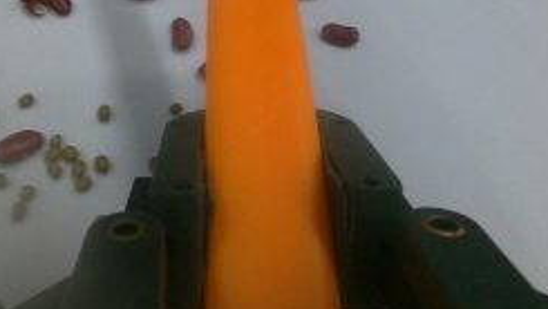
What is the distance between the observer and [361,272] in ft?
0.259

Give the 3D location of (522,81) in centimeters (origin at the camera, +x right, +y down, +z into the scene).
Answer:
(11.2, -3.4, 23.4)

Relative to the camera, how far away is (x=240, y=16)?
0.296 feet

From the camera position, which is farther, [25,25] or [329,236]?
[25,25]

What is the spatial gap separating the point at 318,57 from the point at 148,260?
15.4 centimetres

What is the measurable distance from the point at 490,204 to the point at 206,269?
5.70 inches

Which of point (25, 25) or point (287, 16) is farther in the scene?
point (25, 25)

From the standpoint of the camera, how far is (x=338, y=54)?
0.206 meters

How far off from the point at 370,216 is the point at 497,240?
0.418ft

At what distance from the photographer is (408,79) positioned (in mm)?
211

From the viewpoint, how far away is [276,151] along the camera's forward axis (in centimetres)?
7.9

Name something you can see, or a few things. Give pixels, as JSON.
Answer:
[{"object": "orange brush handle", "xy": [260, 79]}]

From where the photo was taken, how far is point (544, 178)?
20.7 centimetres

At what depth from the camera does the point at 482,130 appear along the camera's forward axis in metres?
0.210

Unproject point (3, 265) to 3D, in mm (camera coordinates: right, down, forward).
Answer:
(-73, 30, 125)

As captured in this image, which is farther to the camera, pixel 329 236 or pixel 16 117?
pixel 16 117

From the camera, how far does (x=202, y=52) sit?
183mm

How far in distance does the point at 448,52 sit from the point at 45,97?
17.4cm
